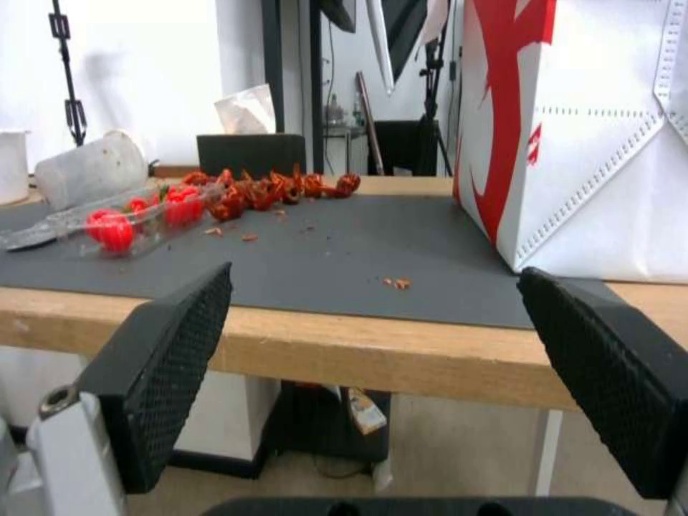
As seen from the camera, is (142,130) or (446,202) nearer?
(446,202)

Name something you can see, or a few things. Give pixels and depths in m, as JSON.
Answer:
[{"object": "takeout bag", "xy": [595, 136], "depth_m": 0.248}]

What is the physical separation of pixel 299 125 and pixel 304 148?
1.481 ft

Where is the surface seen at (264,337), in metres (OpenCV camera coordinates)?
(-0.048, 0.036, 0.208)

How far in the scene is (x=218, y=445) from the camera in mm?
1148

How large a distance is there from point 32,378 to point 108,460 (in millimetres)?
1616

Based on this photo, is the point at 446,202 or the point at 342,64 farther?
the point at 342,64

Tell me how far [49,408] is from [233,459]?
4.001ft

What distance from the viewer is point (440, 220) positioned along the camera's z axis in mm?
438

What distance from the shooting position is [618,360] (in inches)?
3.09

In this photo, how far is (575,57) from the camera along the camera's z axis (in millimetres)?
240

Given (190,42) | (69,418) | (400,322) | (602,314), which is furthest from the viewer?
(190,42)

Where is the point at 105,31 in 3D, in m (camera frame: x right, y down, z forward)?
(-0.622, -0.444, 0.899)

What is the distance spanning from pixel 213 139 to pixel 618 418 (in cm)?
81.9

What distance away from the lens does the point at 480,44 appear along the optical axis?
337 mm

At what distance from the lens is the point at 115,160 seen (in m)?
0.595

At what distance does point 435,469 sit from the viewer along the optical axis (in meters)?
1.163

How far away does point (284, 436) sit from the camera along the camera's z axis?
1190mm
